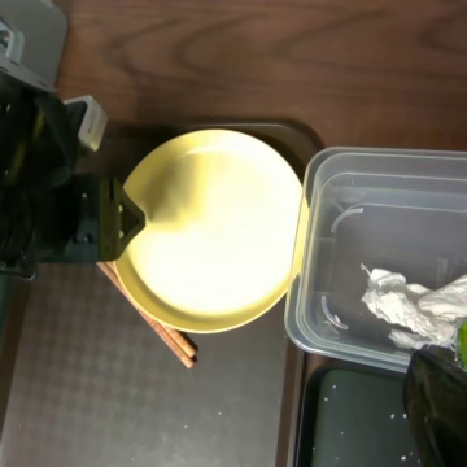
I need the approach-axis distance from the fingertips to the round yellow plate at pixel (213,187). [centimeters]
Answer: 31 cm
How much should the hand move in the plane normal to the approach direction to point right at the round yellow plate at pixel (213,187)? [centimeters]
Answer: Right: 2 cm; down: 6 cm
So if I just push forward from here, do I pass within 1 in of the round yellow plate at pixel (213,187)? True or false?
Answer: False
